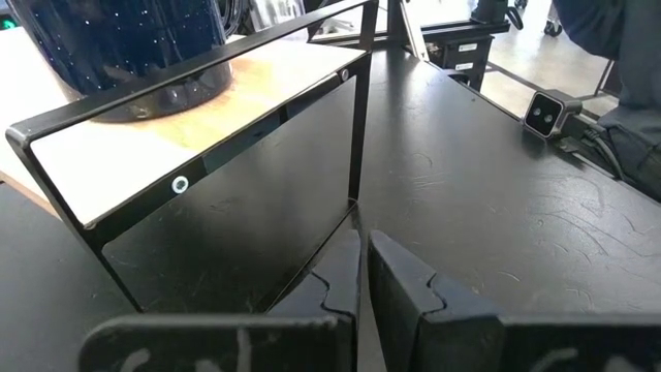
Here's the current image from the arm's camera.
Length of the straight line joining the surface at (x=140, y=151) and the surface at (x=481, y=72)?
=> roughly 92.6 cm
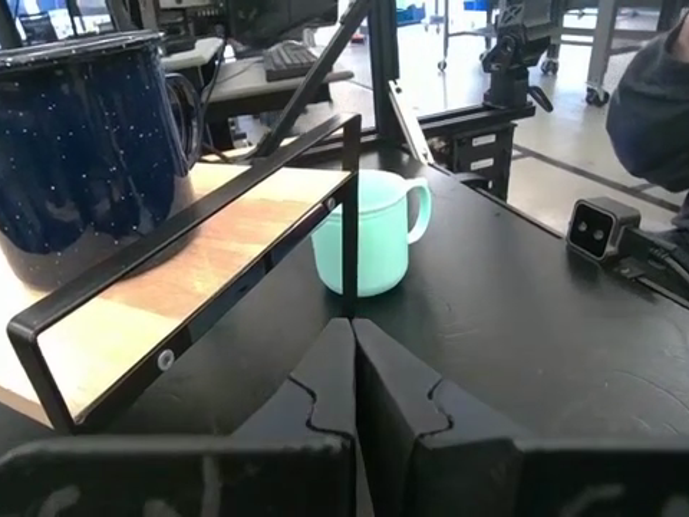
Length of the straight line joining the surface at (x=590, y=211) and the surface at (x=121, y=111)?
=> roughly 40.7 cm
